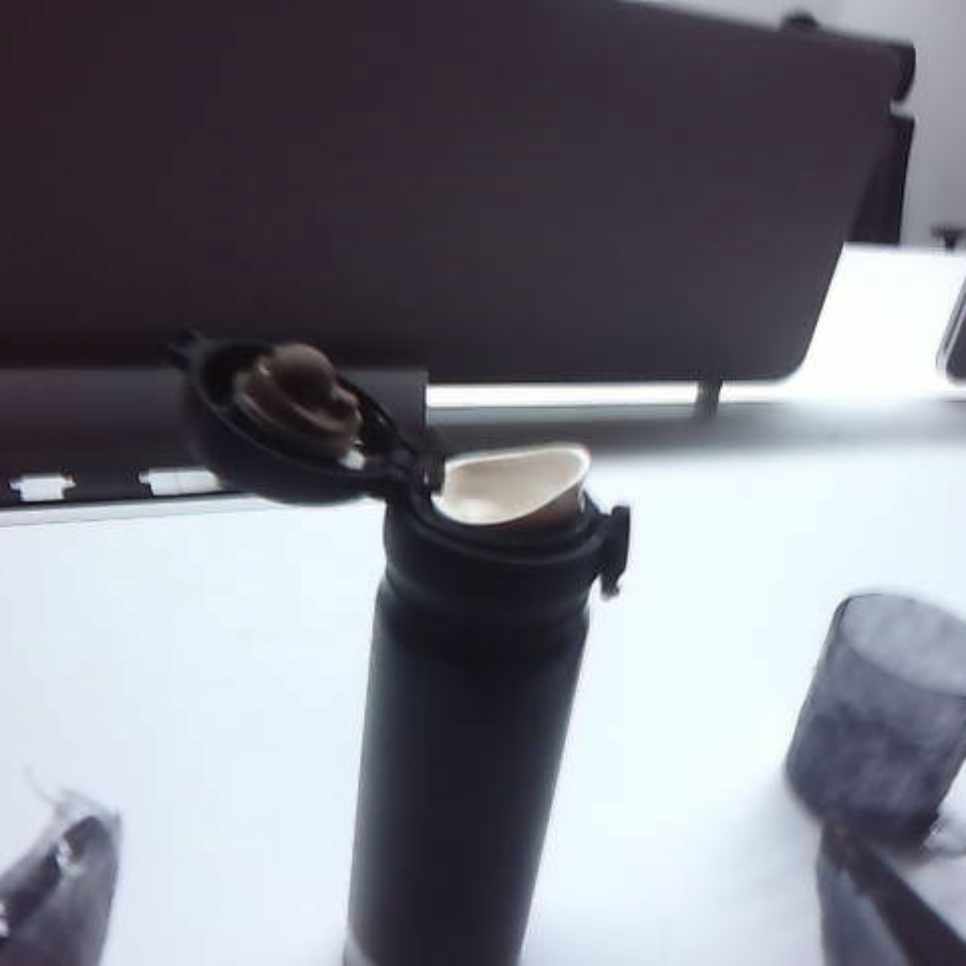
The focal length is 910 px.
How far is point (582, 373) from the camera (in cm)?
81.9
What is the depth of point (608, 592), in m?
0.259
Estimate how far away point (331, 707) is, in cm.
45.0
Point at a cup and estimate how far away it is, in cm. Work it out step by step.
Pixel: (904, 689)
Edges: (889, 841), (963, 622)
Apparent size = √((963 − 889)² + (841 − 622)²) = 231 px
Real size ≈ 10.7 cm
Depth = focal length × real size / apparent size = 910 × 10.7 / 231 = 42.2 cm
